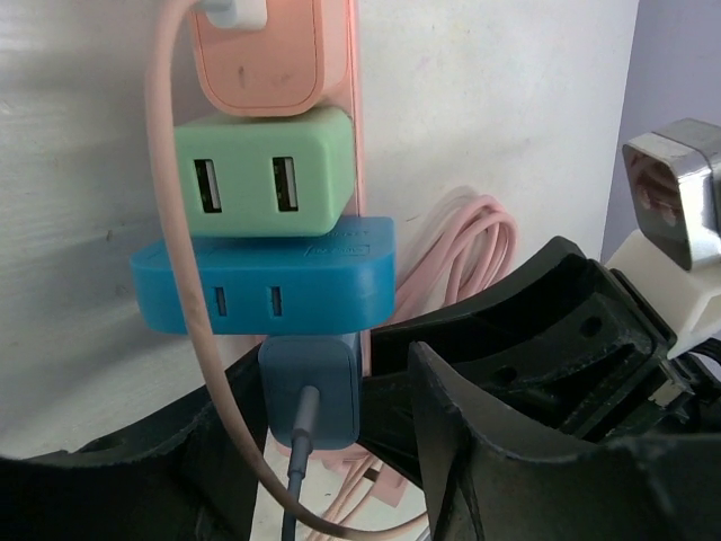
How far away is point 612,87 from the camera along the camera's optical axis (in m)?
0.463

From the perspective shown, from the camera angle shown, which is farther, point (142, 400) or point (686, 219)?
point (142, 400)

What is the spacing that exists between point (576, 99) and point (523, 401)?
1.144ft

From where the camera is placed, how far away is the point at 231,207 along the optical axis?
0.104 m

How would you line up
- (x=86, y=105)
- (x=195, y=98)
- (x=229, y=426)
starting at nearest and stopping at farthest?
1. (x=229, y=426)
2. (x=86, y=105)
3. (x=195, y=98)

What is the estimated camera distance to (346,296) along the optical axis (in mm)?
105

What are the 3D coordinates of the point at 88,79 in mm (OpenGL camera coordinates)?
(-81, 56, -126)

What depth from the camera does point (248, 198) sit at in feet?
0.340

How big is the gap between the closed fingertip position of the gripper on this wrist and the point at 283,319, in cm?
4.5

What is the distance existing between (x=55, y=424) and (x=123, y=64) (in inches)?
4.56

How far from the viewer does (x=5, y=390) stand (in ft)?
0.422

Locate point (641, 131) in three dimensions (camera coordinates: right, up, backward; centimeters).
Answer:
(34.5, 18.0, -54.8)

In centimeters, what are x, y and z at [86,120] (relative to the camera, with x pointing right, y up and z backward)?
(-8.3, 4.5, -12.8)

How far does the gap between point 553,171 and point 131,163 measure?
1.170 ft

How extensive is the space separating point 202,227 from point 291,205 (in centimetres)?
2.2

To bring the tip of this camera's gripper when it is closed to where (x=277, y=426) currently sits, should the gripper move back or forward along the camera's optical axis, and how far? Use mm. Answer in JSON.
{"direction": "back", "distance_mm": 20}

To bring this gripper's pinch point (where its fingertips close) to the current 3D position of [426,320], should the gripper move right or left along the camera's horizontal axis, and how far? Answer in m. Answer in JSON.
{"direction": "right", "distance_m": 0.034}

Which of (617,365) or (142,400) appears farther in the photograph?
(142,400)

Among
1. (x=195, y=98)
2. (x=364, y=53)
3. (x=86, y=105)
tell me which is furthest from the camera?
(x=364, y=53)

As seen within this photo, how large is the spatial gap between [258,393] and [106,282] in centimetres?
6.8

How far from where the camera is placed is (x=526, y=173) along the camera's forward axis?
13.94 inches

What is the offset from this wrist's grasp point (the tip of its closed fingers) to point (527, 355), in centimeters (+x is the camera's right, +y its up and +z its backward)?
(6.3, -0.4, -0.2)

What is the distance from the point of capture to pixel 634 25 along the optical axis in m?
0.471

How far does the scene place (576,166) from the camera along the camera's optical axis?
43.5 cm

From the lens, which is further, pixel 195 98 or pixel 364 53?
pixel 364 53

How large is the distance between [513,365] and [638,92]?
0.541m

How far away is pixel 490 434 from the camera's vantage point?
0.073 meters
